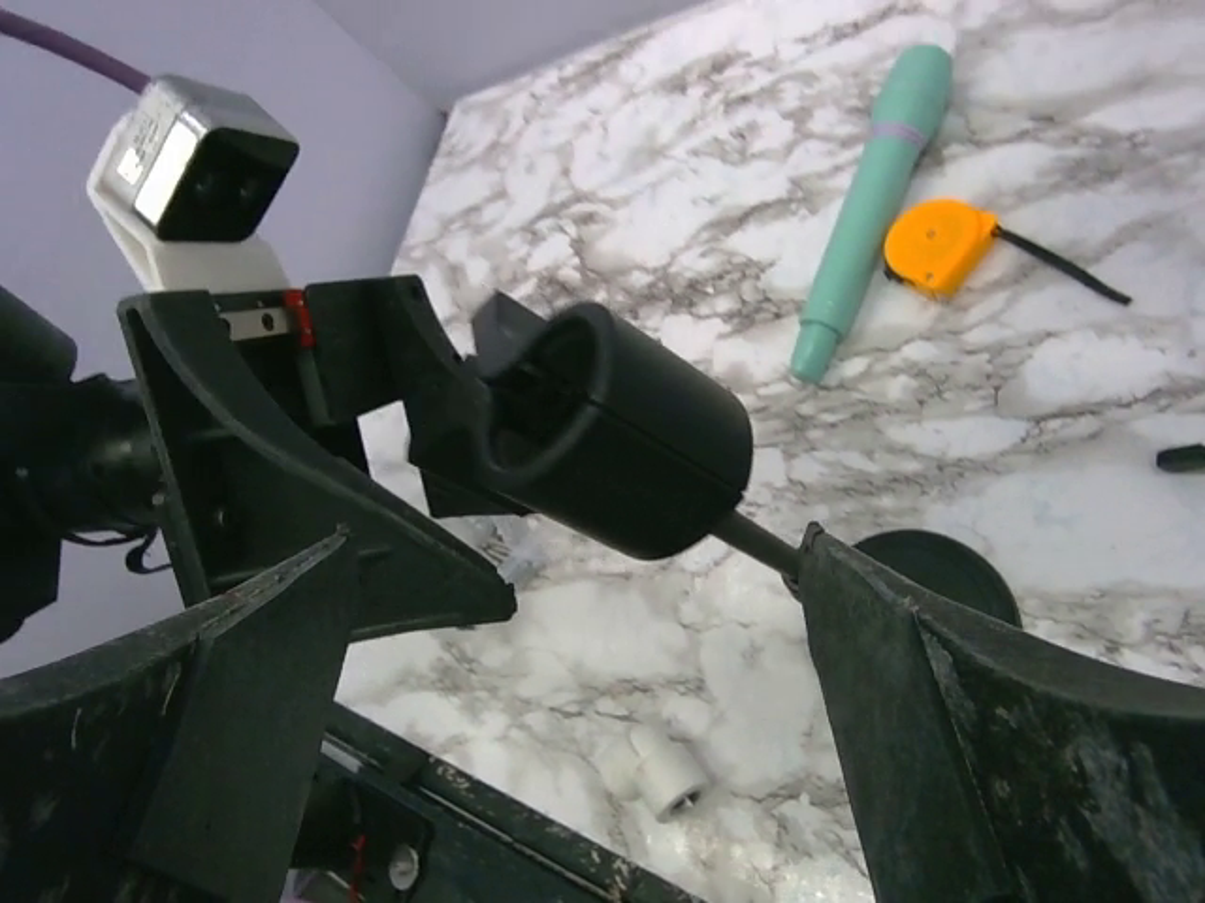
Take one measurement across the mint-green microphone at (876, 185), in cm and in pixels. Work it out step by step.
True size ≈ 23.0 cm
Opposite edges: (795, 375), (935, 48)
Apparent size = √((935 - 795)² + (375 - 48)²) = 356 px
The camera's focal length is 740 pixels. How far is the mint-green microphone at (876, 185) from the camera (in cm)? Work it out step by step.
Depth = focal length × true size / apparent size = 740 × 23.0 / 356 = 47.8 cm
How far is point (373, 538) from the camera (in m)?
0.199
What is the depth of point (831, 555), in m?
0.131
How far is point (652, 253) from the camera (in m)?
0.623
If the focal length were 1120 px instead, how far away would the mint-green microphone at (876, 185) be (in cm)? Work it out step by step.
Depth = focal length × true size / apparent size = 1120 × 23.0 / 356 = 72.4 cm
